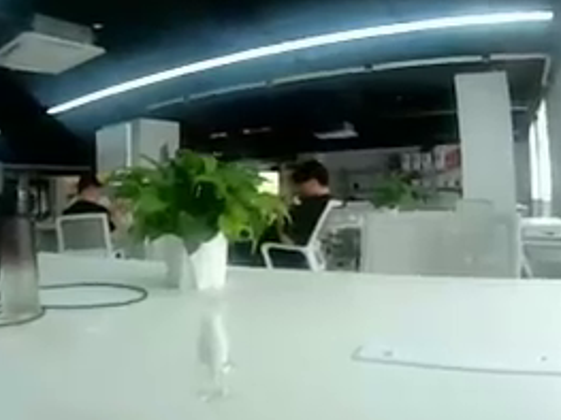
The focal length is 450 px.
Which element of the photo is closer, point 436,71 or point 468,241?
point 468,241

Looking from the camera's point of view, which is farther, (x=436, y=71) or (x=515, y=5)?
(x=436, y=71)

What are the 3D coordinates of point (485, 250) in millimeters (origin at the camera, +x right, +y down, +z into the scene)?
(539, 100, 1099)

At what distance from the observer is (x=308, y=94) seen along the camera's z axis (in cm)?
533.6

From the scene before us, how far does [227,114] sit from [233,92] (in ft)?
1.148

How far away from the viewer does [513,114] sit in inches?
207.65

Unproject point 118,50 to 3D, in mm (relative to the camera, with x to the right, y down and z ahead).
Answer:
(-1505, -1542, 3922)

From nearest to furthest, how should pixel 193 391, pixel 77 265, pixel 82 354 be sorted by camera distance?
pixel 193 391, pixel 82 354, pixel 77 265

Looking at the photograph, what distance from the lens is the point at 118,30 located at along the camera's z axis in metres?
3.573

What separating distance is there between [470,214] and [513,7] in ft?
10.667

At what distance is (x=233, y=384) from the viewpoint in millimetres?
463

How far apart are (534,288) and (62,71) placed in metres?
4.486

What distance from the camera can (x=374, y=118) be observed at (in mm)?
5493

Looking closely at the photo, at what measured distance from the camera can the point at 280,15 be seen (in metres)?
3.622

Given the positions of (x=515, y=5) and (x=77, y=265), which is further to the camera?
(x=515, y=5)

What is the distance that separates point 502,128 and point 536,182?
0.916m

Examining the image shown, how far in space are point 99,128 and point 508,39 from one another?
16.314 ft

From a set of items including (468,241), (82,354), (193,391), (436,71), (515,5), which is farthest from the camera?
(436,71)

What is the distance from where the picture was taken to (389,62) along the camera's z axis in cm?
481.2

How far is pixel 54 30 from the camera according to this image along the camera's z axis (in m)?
3.313

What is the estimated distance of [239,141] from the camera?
5.558 meters

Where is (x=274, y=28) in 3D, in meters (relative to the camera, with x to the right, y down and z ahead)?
(-0.030, -1.618, 3.820)

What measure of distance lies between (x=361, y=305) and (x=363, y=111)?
194.82 inches
